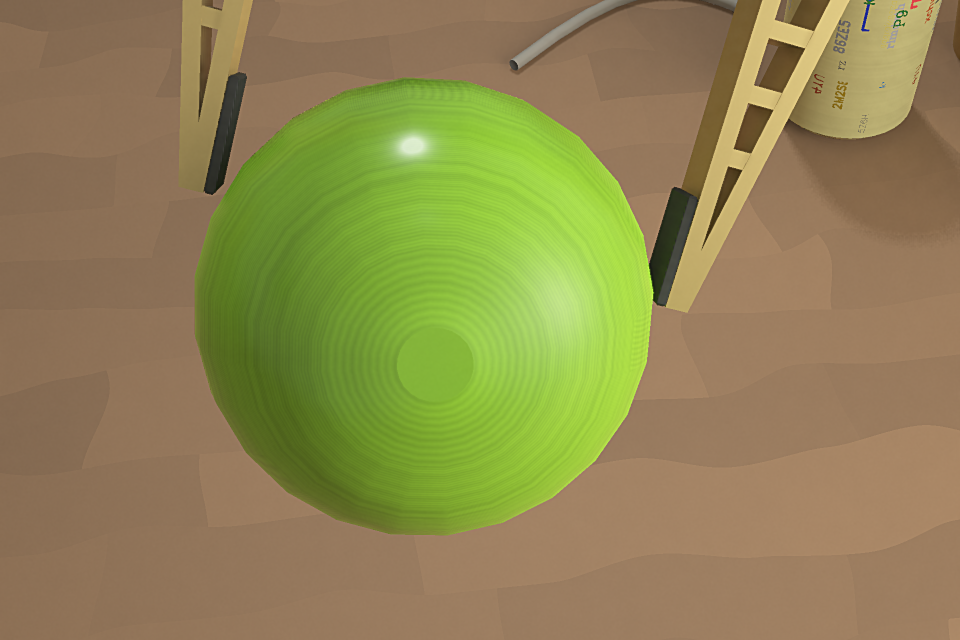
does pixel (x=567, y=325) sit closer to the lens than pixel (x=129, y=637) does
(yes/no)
Yes
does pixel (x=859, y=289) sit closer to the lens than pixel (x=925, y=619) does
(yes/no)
No
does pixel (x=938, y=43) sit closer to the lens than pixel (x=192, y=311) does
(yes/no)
No
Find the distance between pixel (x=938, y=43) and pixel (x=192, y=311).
Roughly 410 mm
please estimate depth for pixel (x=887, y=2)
Roughly 511 mm
